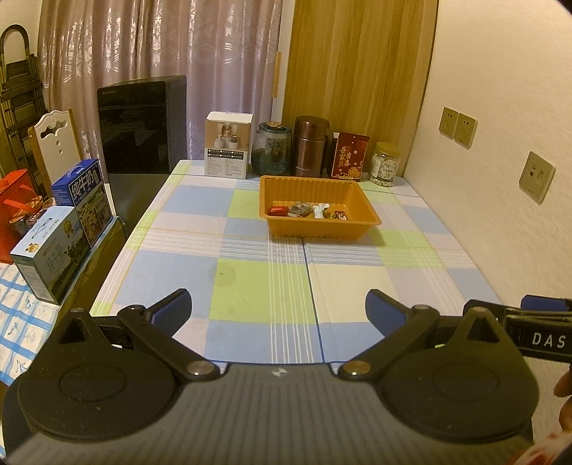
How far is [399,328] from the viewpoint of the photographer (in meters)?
0.08

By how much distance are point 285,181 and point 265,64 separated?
44.02 inches

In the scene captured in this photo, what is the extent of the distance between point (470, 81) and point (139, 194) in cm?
130.0

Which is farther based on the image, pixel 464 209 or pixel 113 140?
pixel 113 140

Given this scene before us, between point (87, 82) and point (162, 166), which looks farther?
point (87, 82)

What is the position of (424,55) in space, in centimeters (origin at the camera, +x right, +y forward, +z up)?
(52.1, 70.7, 61.3)

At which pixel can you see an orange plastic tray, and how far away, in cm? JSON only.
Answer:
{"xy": [368, 211], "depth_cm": 62.4}

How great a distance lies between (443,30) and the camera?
60.2 centimetres

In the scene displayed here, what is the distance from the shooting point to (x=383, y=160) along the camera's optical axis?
849 millimetres

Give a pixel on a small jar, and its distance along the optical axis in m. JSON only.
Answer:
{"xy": [384, 164], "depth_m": 0.852}

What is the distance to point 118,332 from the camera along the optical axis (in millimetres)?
80

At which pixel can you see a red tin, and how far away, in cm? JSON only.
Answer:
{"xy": [348, 155], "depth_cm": 83.3}

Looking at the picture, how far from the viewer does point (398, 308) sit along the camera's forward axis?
101mm

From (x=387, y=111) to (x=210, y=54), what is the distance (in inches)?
46.55

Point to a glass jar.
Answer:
[271, 151]

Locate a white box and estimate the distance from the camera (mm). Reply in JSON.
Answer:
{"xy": [227, 150], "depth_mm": 766}

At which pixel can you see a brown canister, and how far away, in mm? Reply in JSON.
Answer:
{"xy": [310, 146], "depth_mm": 808}

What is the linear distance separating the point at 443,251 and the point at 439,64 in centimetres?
64.3

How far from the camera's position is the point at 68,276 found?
68.1 cm

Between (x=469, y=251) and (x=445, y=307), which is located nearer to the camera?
(x=445, y=307)

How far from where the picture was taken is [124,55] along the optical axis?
1.26 metres

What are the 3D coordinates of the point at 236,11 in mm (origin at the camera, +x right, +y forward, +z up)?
(-258, 1207, 1291)

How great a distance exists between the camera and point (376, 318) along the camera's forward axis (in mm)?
120
